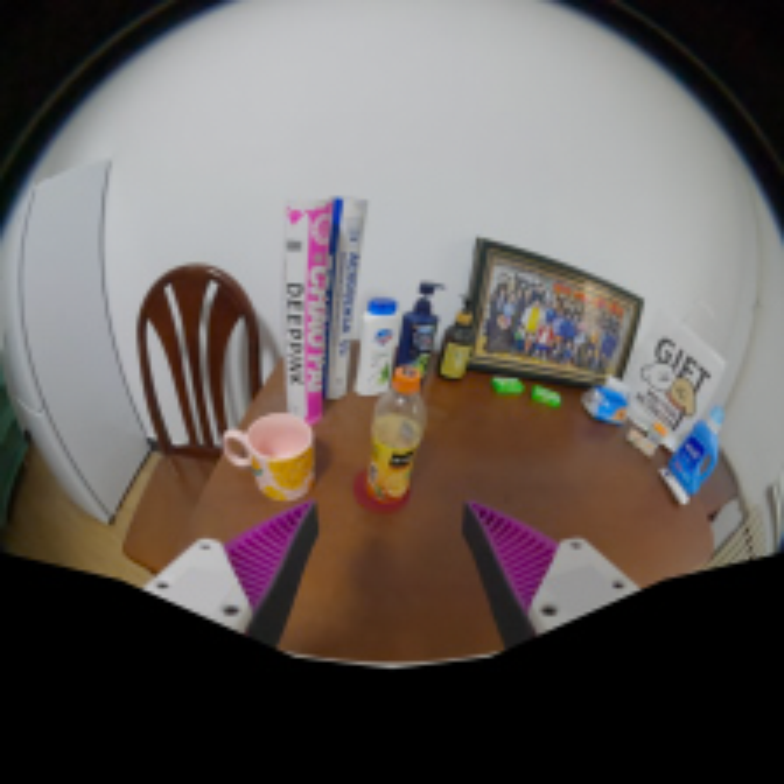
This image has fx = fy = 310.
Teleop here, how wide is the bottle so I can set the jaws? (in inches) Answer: 2.2 inches
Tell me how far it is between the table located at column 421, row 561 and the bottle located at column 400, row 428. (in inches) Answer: 7.6 inches
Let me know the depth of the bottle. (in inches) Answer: 13.4 inches
